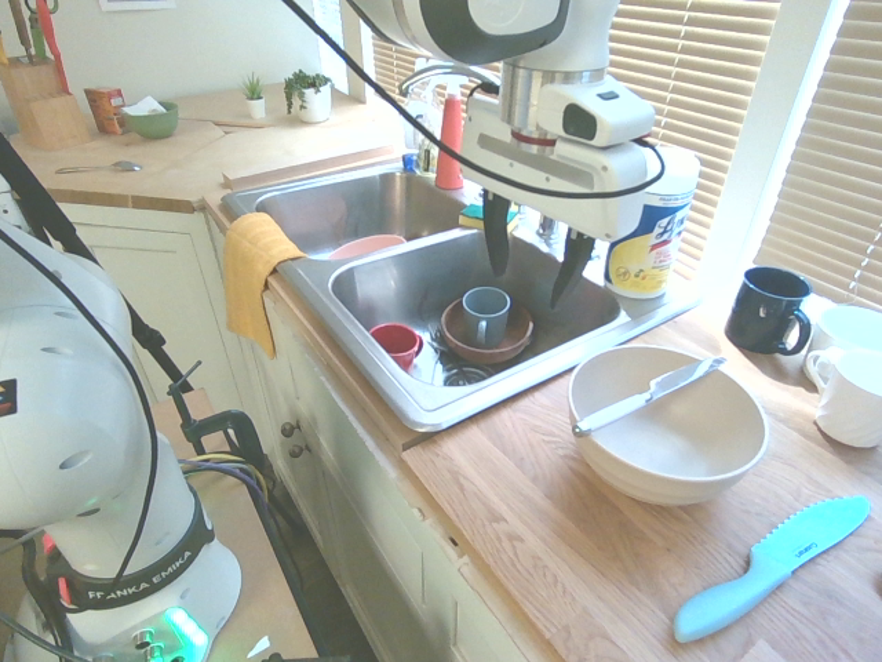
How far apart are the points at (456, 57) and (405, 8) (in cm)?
4.4
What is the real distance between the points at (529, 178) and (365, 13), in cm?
18.7
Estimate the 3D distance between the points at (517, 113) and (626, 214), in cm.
11.7
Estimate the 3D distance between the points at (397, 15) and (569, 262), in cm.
24.2
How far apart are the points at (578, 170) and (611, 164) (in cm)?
4.1
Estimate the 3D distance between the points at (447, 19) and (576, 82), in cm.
11.7
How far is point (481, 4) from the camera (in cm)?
33.4
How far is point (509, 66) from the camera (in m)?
0.42
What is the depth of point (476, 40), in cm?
34.8
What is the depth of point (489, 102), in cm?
50.2
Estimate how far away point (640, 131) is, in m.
0.40
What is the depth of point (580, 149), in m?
0.41
